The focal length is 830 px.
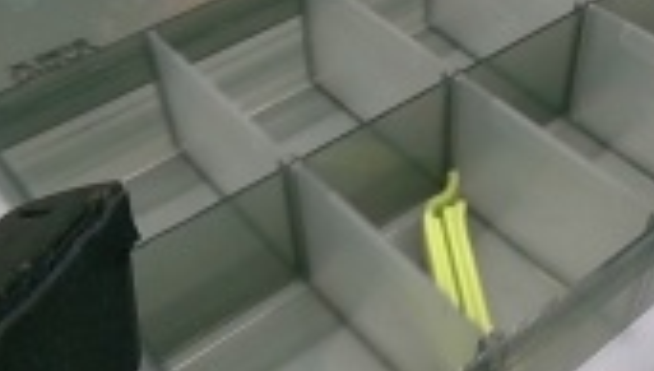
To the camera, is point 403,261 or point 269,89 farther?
point 269,89

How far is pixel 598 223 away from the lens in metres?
0.182

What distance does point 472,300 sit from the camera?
0.634 feet

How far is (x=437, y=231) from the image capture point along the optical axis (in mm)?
207

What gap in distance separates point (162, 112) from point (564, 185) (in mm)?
114

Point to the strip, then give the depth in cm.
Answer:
(460, 261), 19.9 cm

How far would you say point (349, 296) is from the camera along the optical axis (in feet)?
0.631

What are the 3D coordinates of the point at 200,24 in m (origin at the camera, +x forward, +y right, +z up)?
(0.232, -0.033, 0.043)

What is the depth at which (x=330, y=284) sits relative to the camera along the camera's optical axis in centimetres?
19.8

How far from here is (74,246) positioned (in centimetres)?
9.0

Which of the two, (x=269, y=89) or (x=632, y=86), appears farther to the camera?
(x=269, y=89)

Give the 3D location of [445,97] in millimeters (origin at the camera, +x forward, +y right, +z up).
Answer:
(204, 30, 22)

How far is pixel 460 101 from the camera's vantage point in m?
0.204

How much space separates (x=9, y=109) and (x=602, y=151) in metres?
0.159

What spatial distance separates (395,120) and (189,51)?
69 millimetres

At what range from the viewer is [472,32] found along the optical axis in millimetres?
266

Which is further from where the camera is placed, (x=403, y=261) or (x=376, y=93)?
(x=376, y=93)

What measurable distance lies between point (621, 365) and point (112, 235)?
13.4 centimetres
